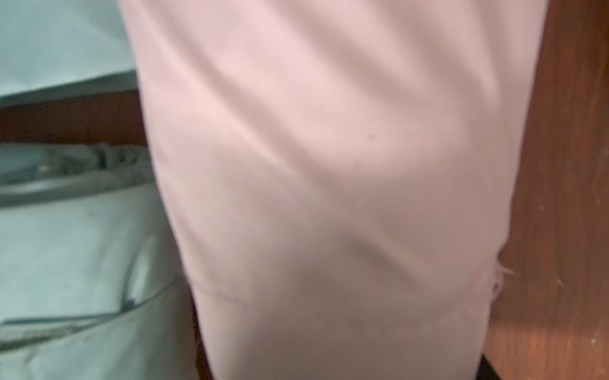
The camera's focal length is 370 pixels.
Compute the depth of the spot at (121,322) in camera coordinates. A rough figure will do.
The camera's distance to the spot at (121,322) comes out to 10 centimetres.
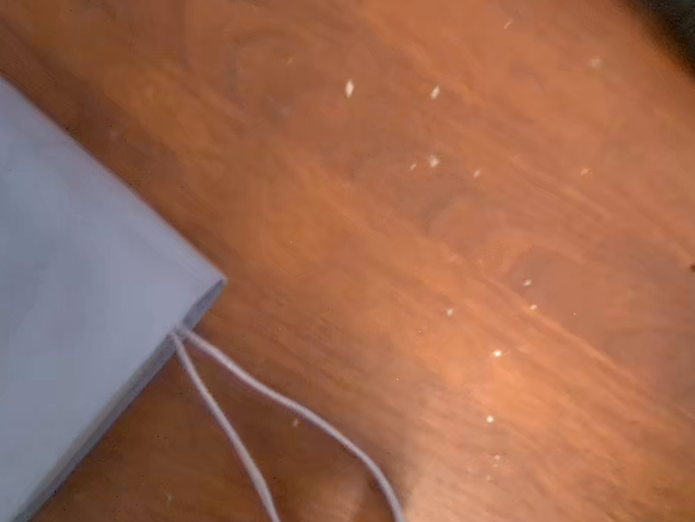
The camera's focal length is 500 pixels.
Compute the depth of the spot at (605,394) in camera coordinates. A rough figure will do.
The camera's distance to the spot at (605,394) comes out to 14 centimetres.
